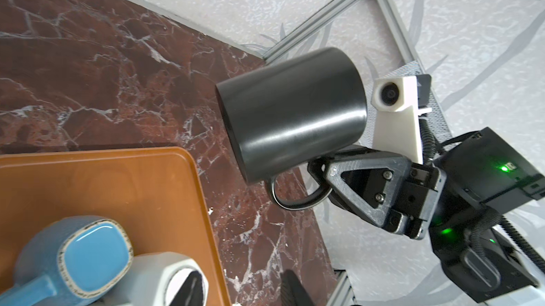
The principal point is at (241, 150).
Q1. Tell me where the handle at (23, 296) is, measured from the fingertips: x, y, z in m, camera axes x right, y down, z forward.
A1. (-0.155, 0.046, 0.072)

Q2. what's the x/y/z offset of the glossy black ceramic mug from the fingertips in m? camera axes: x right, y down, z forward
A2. (0.038, -0.081, 0.070)

